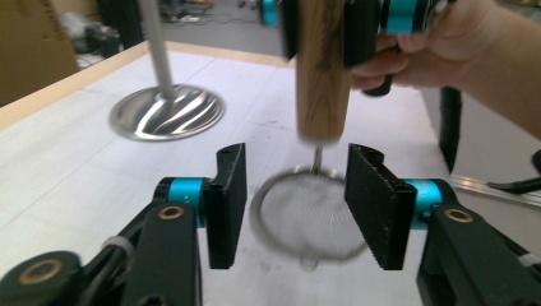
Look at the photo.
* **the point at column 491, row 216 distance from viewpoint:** 1114 mm.
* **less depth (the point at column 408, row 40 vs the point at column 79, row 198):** The point at column 408, row 40.
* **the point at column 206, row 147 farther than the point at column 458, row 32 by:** 139 mm.
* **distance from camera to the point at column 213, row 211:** 78 mm.
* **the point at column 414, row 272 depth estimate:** 213 mm.
